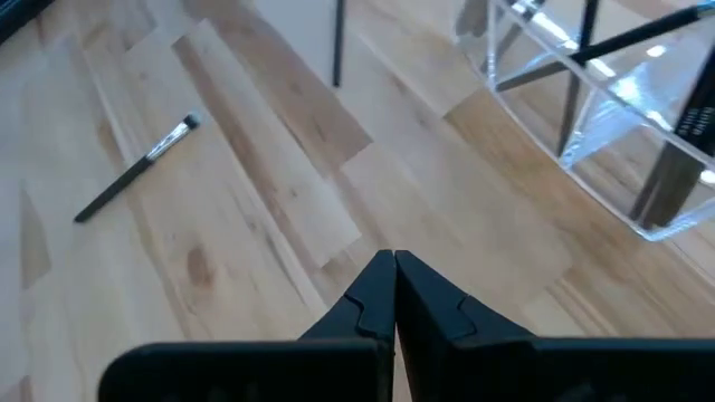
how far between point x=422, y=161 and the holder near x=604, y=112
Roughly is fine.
11 centimeters
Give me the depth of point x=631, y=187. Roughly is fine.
19 centimeters
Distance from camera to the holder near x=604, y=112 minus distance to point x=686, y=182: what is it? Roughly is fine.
5 centimeters
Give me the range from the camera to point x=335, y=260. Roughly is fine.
23 centimeters
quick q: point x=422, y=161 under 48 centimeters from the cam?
Yes
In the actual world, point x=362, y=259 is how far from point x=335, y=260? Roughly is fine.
2 centimeters
